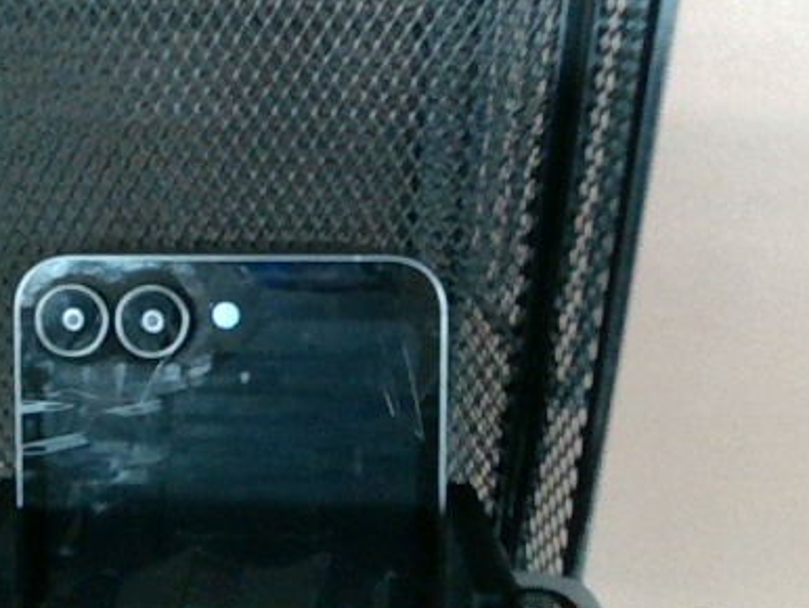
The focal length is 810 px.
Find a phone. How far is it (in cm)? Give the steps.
Position in the image: (233, 416)
Endpoints: (17, 487), (443, 487)
Size in pixels = 443 - 17 = 426 px
Real size: about 7.2 cm
Distance from the camera = focal length * real size / size in pixels = 810 * 7.2 / 426 = 13.7 cm
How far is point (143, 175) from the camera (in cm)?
26.4
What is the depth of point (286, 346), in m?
0.136
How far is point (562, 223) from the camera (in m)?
0.146
